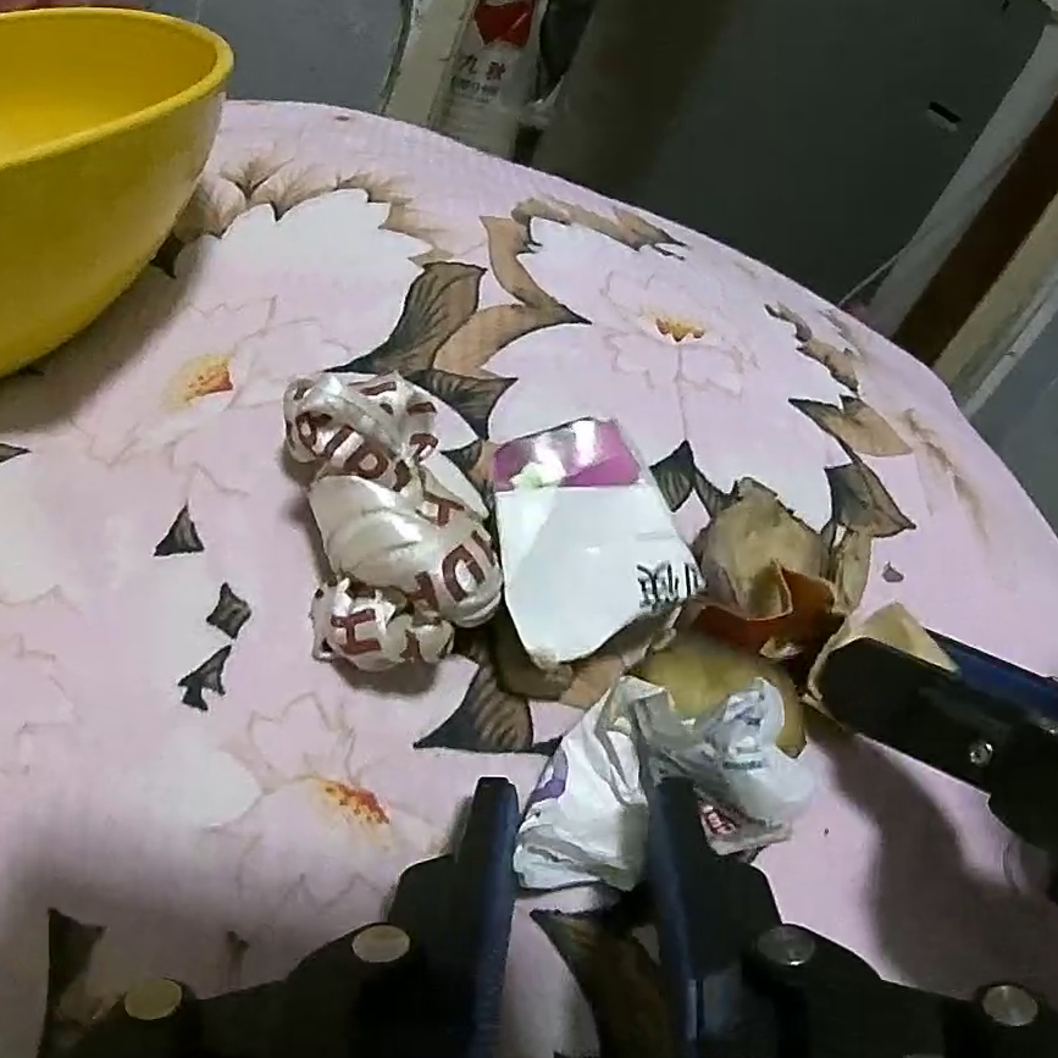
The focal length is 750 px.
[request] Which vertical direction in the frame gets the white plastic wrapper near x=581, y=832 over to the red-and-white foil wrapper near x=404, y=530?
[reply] up
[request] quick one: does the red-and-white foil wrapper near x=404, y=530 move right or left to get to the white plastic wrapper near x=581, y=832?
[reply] right
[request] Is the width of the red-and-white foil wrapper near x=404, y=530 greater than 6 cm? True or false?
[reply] false
